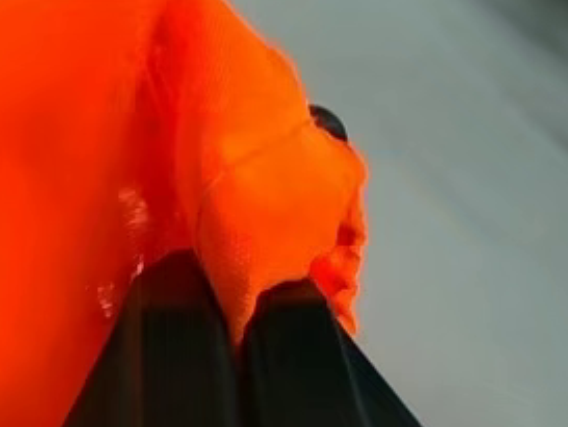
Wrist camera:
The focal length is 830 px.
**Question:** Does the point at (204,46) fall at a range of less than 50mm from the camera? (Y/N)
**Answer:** N

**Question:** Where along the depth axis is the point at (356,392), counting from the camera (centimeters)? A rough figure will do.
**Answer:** 7cm.

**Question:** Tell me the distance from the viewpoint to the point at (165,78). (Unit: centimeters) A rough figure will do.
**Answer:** 10cm.

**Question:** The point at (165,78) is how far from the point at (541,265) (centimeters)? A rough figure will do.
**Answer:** roughly 16cm

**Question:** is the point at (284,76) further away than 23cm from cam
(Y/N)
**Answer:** N

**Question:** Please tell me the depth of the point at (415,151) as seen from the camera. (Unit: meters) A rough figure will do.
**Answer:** Looks like 0.25m.

